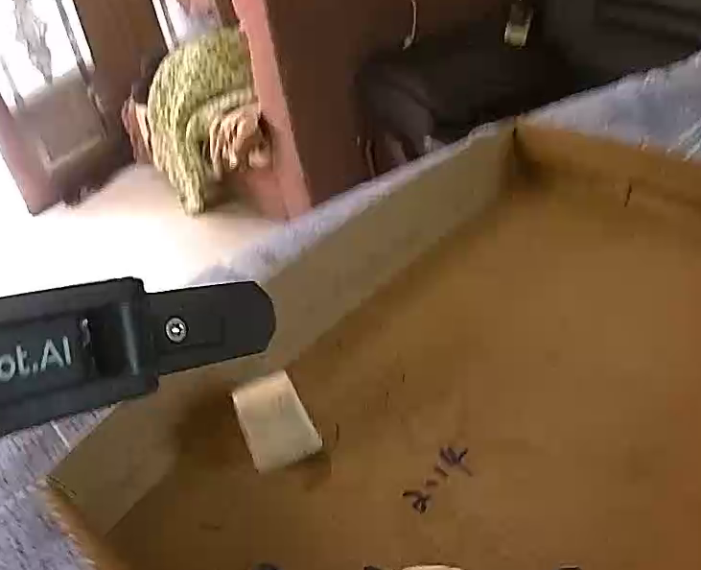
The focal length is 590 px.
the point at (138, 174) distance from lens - 283 centimeters.
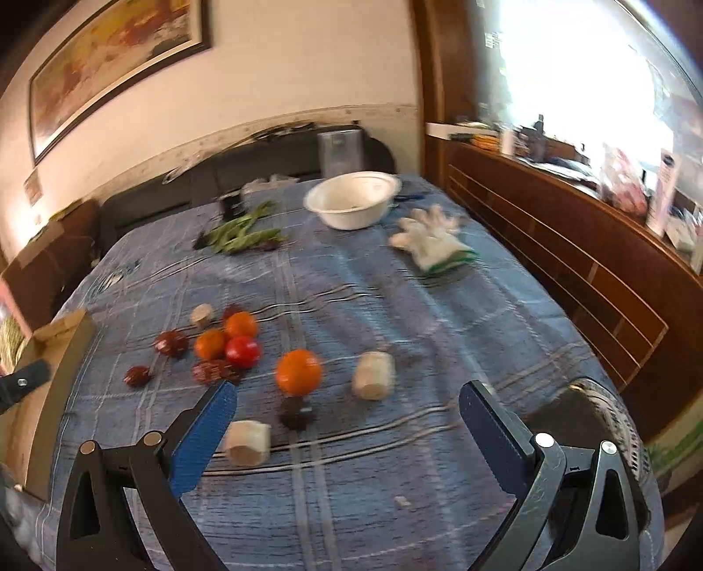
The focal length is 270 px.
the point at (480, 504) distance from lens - 12 centimeters.
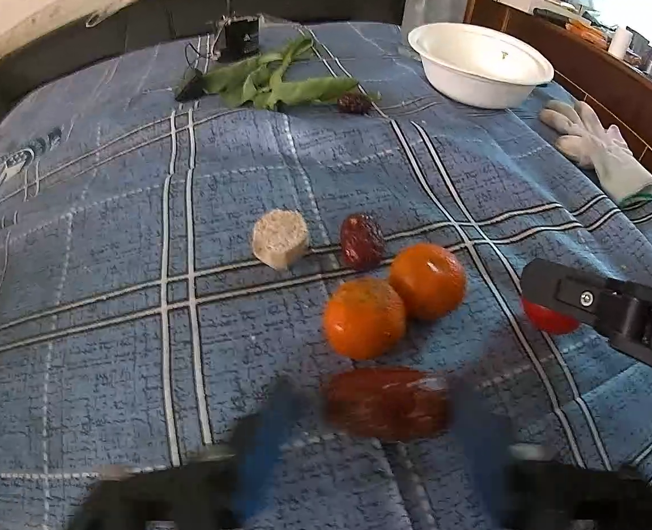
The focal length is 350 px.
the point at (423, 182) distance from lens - 21 centimeters.
